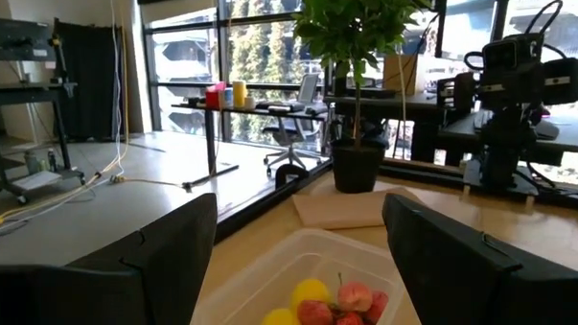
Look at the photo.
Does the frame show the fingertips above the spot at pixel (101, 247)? Yes.
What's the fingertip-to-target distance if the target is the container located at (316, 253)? 9.5 in.
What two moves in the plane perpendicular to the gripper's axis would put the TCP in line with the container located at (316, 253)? Right by 1.4 in, then down by 6.2 in.
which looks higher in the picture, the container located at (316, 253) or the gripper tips The gripper tips.
